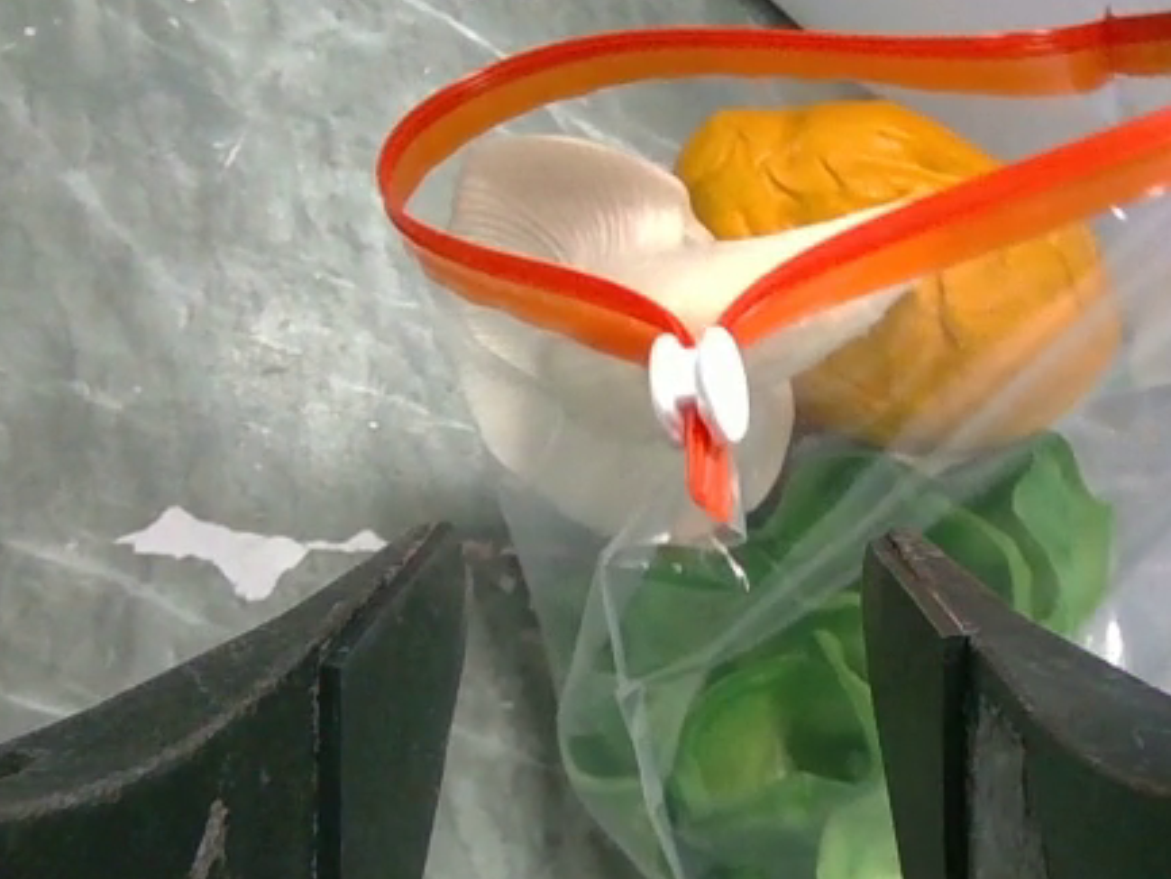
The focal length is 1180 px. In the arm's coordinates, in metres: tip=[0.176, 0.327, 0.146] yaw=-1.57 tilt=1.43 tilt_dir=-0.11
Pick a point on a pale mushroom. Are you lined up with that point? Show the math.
Pale mushroom: pixel (561, 198)
Spot straight below the gripper: (258, 759)
Gap right in the image ≈ -0.005 m, ignoring height (the point only appears right of the landing spot because of the viewpoint)
Gap up in the image ≈ 0.071 m
Image right, in the arm's axes = (cos(yaw), sin(yaw)) = (cos(-1.57), sin(-1.57)) = (0.001, -1.000)
Image up, in the arm's axes = (-sin(yaw), cos(yaw)) = (1.000, 0.001)
Move = gap right × image right + gap up × image up = -0.005 × (0.001, -1.000) + 0.071 × (1.000, 0.001) = (0.071, 0.005) m
Goal = tip + move = (0.176, 0.327) + (0.071, 0.005) = (0.247, 0.332) m
Distance to move = √(0.071² + 0.005²) = 0.071 m
Lined up (within 0.02 m)? 0.071 ≥ 0.02, so no
